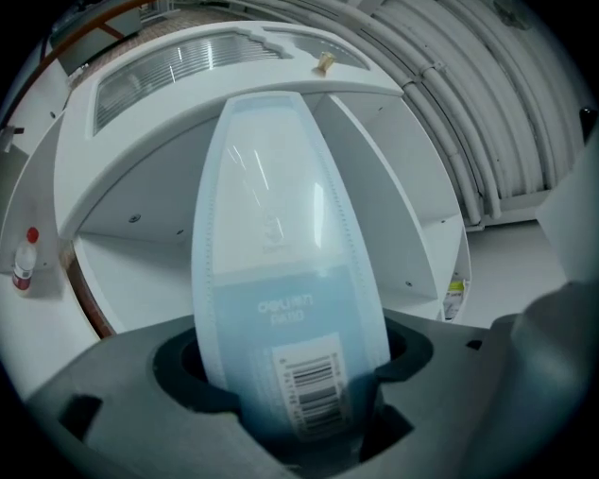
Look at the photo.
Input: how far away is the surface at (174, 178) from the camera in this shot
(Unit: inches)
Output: Its depth is about 4.6 inches.
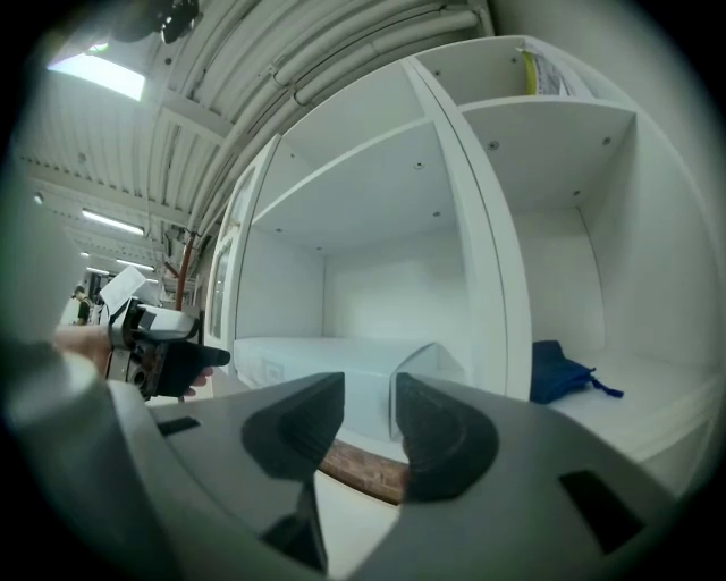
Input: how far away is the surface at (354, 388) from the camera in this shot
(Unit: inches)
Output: Its depth is about 5.3 inches.
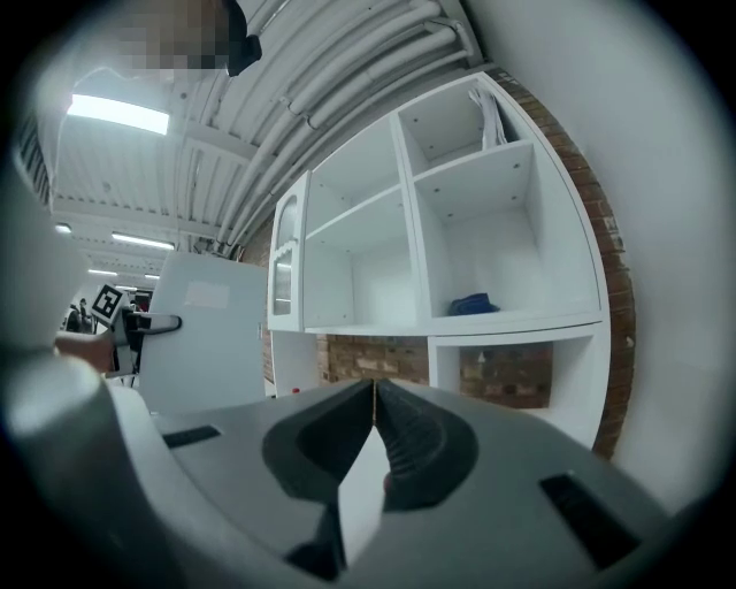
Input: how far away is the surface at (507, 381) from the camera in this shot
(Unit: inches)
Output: Its depth is about 16.7 inches.
